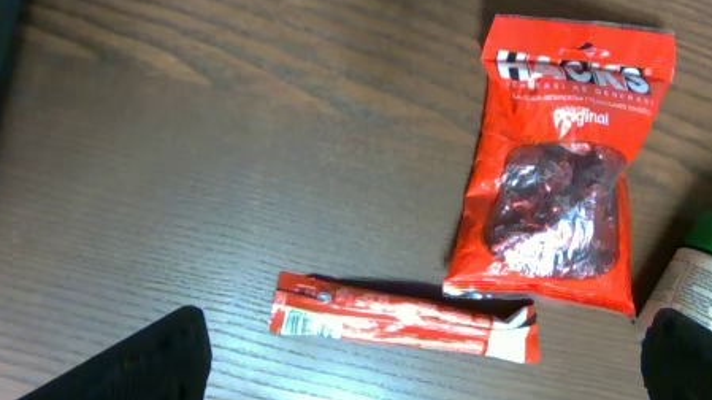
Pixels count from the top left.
How much reach is still needed along the approach axis to get level with the red bag at (579,73)? No need to be exact. 20 cm
Does the ray from the fingers go within 5 cm of the red bag at (579,73)? no
